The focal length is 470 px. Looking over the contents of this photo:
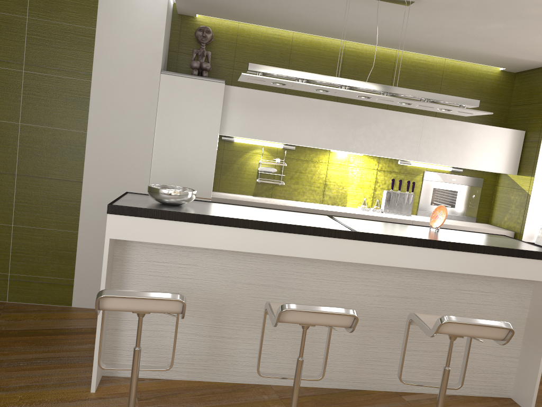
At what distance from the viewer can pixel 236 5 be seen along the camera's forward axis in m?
3.79

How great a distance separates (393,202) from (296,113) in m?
1.34

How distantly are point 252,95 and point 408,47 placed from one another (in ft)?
5.09

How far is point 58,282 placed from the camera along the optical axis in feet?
13.1

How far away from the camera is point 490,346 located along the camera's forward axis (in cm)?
336

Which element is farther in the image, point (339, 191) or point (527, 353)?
point (339, 191)

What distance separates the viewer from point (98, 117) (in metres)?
3.86

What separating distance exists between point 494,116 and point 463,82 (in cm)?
50

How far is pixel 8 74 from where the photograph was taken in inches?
146

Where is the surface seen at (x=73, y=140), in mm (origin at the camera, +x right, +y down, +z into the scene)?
(-1624, -515, 3855)

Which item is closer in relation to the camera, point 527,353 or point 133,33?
point 527,353

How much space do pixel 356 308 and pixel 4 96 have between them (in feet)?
10.4

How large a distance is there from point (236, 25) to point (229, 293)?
2.60 metres

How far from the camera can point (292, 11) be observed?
12.3 ft

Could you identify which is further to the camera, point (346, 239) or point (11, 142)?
point (11, 142)

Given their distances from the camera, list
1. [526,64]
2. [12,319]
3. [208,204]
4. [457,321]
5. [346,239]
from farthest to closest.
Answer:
1. [526,64]
2. [12,319]
3. [208,204]
4. [346,239]
5. [457,321]

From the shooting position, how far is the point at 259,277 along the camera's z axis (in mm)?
3053

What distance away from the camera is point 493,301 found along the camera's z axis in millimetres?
3319

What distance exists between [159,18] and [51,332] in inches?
102

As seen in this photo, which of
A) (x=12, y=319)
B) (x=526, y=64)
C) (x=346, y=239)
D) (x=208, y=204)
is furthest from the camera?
(x=526, y=64)

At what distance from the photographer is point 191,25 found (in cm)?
432

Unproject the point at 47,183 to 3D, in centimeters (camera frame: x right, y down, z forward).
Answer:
(-184, -17, 387)

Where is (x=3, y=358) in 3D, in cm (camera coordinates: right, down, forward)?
(-173, 100, 304)
